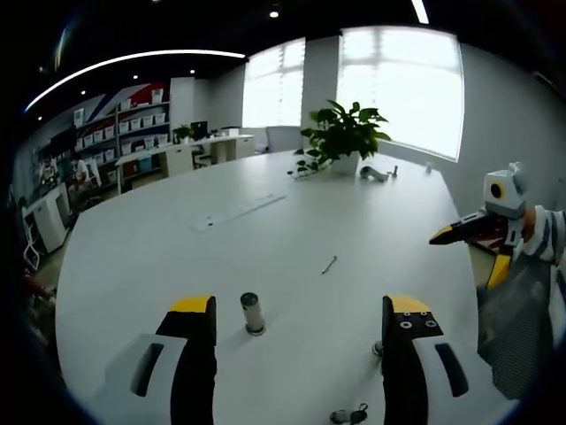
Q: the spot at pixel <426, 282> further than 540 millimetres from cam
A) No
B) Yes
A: A)
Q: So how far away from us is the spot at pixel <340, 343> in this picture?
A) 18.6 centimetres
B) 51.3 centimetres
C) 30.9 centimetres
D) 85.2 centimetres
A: A)
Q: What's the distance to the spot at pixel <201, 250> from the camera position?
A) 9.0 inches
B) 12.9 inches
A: B)
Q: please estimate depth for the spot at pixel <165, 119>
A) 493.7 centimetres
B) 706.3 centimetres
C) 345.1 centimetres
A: C)
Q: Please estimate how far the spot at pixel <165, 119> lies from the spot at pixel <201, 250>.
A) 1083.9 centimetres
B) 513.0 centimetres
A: B)
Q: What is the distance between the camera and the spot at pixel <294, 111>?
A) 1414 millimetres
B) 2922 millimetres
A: B)
